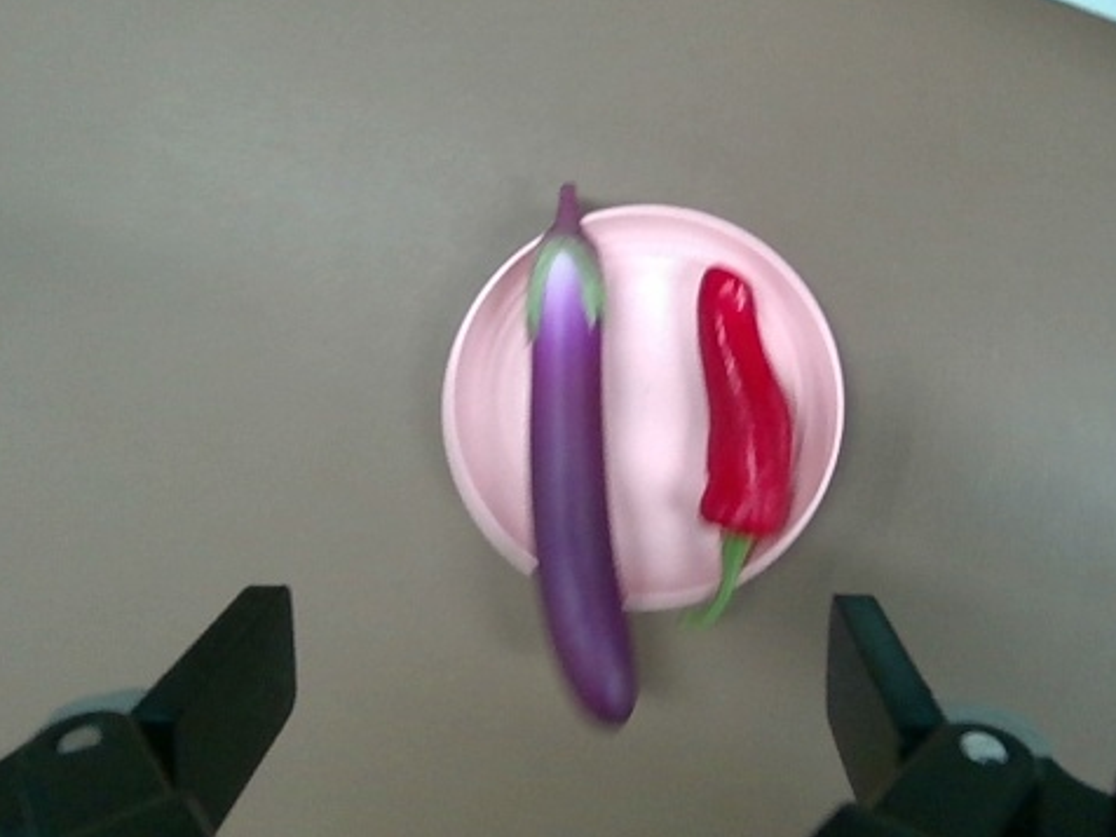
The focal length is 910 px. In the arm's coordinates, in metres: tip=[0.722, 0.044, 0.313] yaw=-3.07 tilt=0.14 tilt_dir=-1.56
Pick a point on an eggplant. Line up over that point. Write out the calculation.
Eggplant: at (575, 484)
Spot straight below the gripper: (595, 468)
Offset right in the image ≈ -0.010 m
Offset up in the image ≈ -0.007 m
Image right, in the arm's axes = (cos(yaw), sin(yaw)) = (cos(-3.07), sin(-3.07)) = (-0.997, -0.072)
Image up, in the arm's axes = (-sin(yaw), cos(yaw)) = (0.072, -0.997)
Move = offset right * image right + offset up * image up = -0.010 * (-0.997, -0.072) + (-0.007) * (0.072, -0.997) = (0.009, 0.008) m
New position = tip + move = (0.722, 0.044) + (0.009, 0.008) = (0.731, 0.052) m
Length of the move = sqrt(0.009^2 + 0.008^2) = 0.012 m
Lined up already (within 0.02 m)? 0.012 < 0.02, so yes
